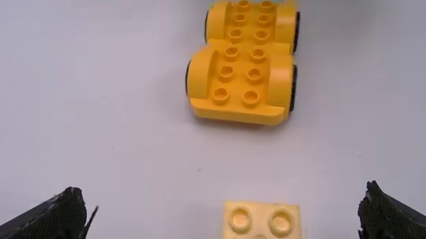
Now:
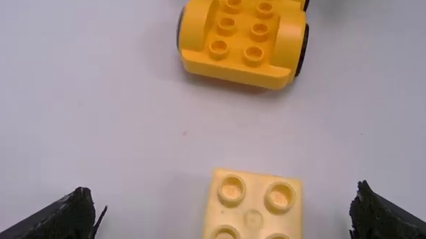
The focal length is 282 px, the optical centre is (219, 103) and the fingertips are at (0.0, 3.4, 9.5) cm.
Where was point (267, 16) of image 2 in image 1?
[260, 60]
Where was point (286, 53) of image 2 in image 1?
[278, 94]
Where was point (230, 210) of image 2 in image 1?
[240, 236]
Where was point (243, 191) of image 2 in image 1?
[249, 219]
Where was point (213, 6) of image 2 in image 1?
[214, 57]
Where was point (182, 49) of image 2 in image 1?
[190, 97]
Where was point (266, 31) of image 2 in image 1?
[260, 76]
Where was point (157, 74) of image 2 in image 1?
[170, 119]
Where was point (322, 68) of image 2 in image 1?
[315, 100]
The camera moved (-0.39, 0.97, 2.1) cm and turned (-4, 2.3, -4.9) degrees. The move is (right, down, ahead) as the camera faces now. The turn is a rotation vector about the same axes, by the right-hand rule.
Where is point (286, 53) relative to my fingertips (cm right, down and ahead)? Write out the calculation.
Same point in image 1: (278, 94)
Lens distortion: small
With the camera's turn undone = (278, 94) rotated by (4, -2.3, 4.9) degrees = (268, 79)
Parallax in y = 79 − 53 = 26 px
Pixels from centre = 79 − 103 = -24 px
Depth = (focal length × move down − pixels from centre × move ahead) ÷ parallax = (282 × 0.97 − (-24) × 2.1) ÷ 26 = (273.54 − (-50.4)) ÷ 26 = 323.94 ÷ 26 = 12.5 cm
Right of the camera = (x − centre x) × depth ÷ focal length = (286 − 219) × 12.5 ÷ 282 = 3.0 cm
Down from the camera = (y − centre y) × depth ÷ focal length = (53 − 103) × 12.5 ÷ 282 = -2.2 cm
Offset = (right, down, depth) − fingertips = (3.0, -2.2, 12.5) − (0.0, 3.4, 9.5) = (3.0, -5.6, 3.0) cm
Between the fingers? no
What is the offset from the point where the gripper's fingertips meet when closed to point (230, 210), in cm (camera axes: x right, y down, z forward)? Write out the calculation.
Same point in image 1: (240, 236)
Lens distortion: small
With the camera's turn undone = (240, 236) rotated by (4, -2.3, 4.9) degrees = (218, 213)
Parallax in x = 218 − 230 = -12 px
Pixels from centre = 218 − 219 = -1 px
Depth = (focal length × move right − pixels from centre × move ahead) ÷ parallax = (282 × (-0.39) − (-1) × 2.1) ÷ (-12) = (-109.98 − (-2.1)) ÷ (-12) = -107.88 ÷ (-12) = 9.0 cm
Right of the camera = (x − centre x) × depth ÷ focal length = (230 − 219) × 9.0 ÷ 282 = 0.4 cm
Down from the camera = (y − centre y) × depth ÷ focal length = (210 − 103) × 9.0 ÷ 282 = 3.4 cm
Offset = (right, down, depth) − fingertips = (0.4, 3.4, 9.0) − (0.0, 3.4, 9.5) = (0.4, 0.0, -0.5) cm
Between the fingers? yes
